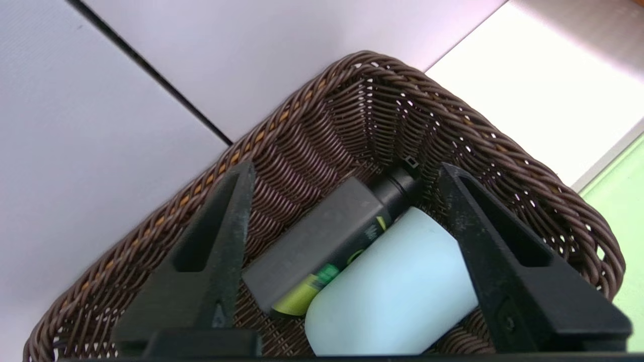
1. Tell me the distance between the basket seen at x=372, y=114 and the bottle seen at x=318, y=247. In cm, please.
roughly 10.6 centimetres
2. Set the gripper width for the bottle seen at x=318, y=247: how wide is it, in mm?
roughly 43 millimetres
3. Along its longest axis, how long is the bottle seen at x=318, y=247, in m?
roughly 0.151 metres
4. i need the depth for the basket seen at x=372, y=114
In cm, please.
roughly 24.3 centimetres
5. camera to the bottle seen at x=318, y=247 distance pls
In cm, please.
roughly 21.2 centimetres
